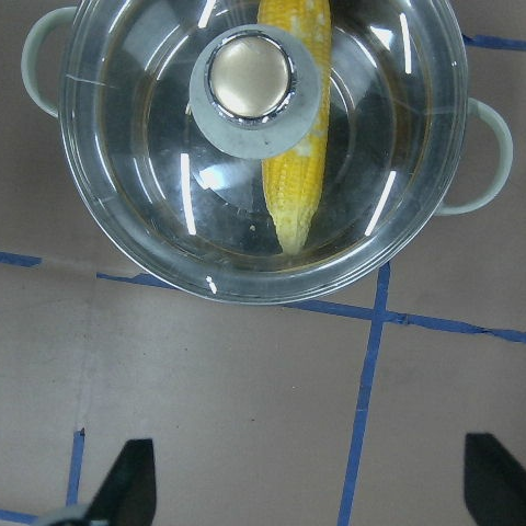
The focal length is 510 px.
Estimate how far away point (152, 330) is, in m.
0.45
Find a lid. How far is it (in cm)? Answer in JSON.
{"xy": [260, 150], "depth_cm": 26.7}
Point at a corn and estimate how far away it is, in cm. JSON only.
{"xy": [294, 174], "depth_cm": 34.4}
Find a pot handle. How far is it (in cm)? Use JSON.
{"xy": [479, 110], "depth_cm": 30.7}
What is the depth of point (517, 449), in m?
0.43
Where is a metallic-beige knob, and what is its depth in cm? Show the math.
Pixel: (250, 71)
Opposite edges: (250, 35), (250, 117)
Apparent span = 117 − 35 = 82 px
True span ≈ 3.7 cm
Depth = focal length × true span / apparent span = 510 × 3.7 / 82 = 23.0 cm
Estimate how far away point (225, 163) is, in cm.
40.2
